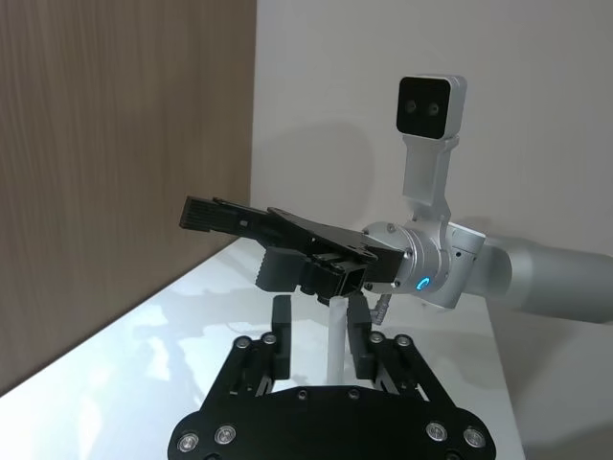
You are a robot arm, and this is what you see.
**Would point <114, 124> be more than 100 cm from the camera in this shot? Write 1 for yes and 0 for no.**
0

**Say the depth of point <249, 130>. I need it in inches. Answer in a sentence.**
From the viewpoint of this photo, point <249, 130> is 30.6 in away.

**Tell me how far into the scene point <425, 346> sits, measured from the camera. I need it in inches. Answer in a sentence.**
Point <425, 346> appears at a camera distance of 21.5 in.

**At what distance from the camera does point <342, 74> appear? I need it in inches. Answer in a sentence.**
The depth of point <342, 74> is 27.5 in.

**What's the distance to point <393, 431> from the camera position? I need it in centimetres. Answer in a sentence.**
Point <393, 431> has a depth from the camera of 12.0 cm.

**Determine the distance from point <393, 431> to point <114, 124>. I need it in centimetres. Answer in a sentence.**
A string stretched from point <393, 431> to point <114, 124> would measure 45.6 cm.

